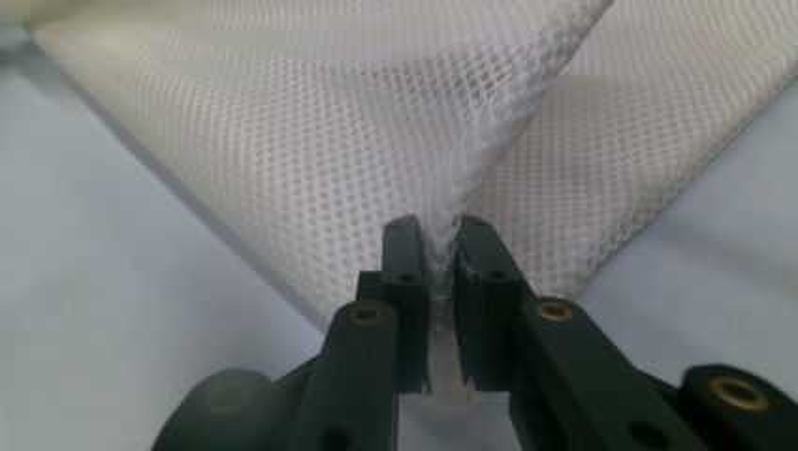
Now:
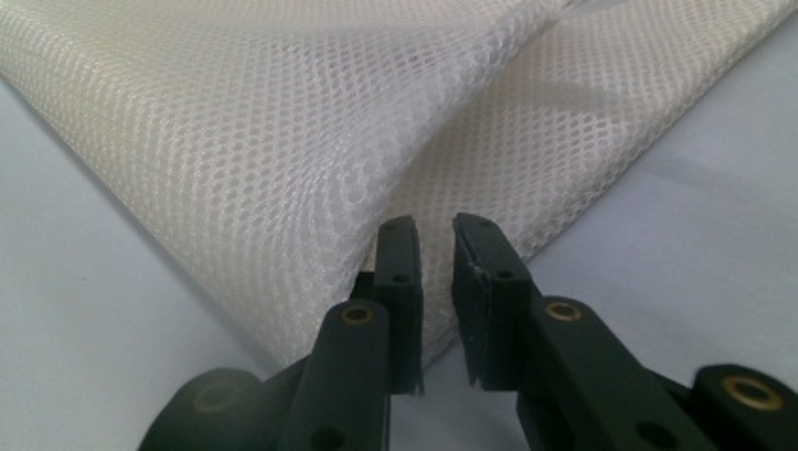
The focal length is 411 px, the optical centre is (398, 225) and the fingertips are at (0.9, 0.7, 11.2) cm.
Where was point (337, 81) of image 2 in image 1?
[405, 106]
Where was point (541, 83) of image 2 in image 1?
[594, 103]
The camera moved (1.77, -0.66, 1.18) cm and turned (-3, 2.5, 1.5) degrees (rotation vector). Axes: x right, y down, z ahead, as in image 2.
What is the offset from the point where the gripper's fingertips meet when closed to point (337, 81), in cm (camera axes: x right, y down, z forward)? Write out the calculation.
Match in image 1: (405, 106)
Lens distortion: small
With the camera's turn undone = (405, 106) rotated by (3, -2.5, -1.5) degrees = (384, 82)
Disparity in x = 384 - 337 = 47 px
Pixels from centre = 384 - 398 = -14 px
Depth = (focal length * move right - pixels from centre * move ahead) / disparity = (411 * 1.77 - (-14) * 1.18) / 47 = (727.47 - (-16.52)) / 47 = 743.99 / 47 = 15.8 cm
Right of the camera = (x - centre x) * depth / focal length = (337 - 398) * 15.8 / 411 = -2.3 cm
Down from the camera = (y - centre y) * depth / focal length = (81 - 225) * 15.8 / 411 = -5.5 cm
From the fingertips = (right, down, depth) - fingertips = (-2.3, -5.5, 15.8) - (0.9, 0.7, 11.2) = (-3.2, -6.2, 4.6) cm
Would the fingertips close on that exact spot? no
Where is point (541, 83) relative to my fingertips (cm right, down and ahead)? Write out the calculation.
Match in image 1: (594, 103)
Lens distortion: small
With the camera's turn undone = (594, 103) rotated by (3, -2.5, -1.5) degrees = (572, 77)
Disparity in x = 572 - 541 = 31 px
Pixels from centre = 572 - 398 = 174 px
Depth = (focal length * move right - pixels from centre * move ahead) / disparity = (411 * 1.77 - 174 * 1.18) / 31 = (727.47 - 205.32) / 31 = 522.15 / 31 = 16.8 cm
Right of the camera = (x - centre x) * depth / focal length = (541 - 398) * 16.8 / 411 = 5.8 cm
Down from the camera = (y - centre y) * depth / focal length = (83 - 225) * 16.8 / 411 = -5.8 cm
From the fingertips = (right, down, depth) - fingertips = (5.8, -5.8, 16.8) - (0.9, 0.7, 11.2) = (4.9, -6.5, 5.6) cm
Would the fingertips close on that exact spot? no
